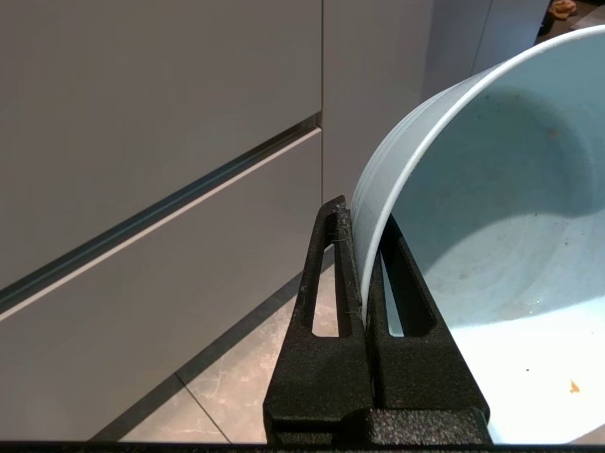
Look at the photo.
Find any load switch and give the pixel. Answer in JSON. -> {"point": null}
Which is farther out, the surface at x=232, y=334 or the grey cabinet fronts at x=103, y=156? Answer in JSON. -> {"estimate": "surface at x=232, y=334"}
